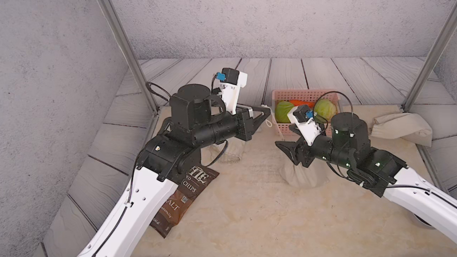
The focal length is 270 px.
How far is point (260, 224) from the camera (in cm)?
88.1
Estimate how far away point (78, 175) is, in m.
0.77
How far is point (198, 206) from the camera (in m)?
0.93
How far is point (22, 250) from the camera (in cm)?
59.7
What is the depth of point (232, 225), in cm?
88.5
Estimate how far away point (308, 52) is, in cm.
106.2
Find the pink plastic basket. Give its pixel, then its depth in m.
(324, 103), 1.136 m
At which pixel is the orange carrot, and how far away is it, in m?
(296, 102), 1.232 m
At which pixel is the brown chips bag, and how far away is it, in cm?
(198, 180), 95.5 cm
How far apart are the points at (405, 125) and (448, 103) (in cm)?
16.2
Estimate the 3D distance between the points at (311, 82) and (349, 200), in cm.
52.0
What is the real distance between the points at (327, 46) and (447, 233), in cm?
77.0
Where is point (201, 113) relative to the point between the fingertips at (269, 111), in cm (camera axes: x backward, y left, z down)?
15.1, 12.1, 1.1
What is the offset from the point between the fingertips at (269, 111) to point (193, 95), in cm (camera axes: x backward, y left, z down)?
15.9, 13.3, -1.9
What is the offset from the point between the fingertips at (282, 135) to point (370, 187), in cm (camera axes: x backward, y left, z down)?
18.9, -15.9, 9.4
